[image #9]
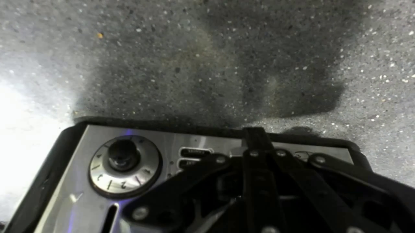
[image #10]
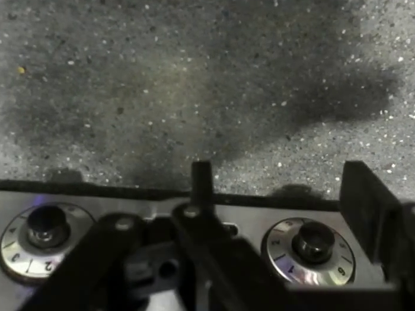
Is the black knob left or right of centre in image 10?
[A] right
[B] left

[A]

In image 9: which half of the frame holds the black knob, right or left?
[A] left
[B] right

[A]

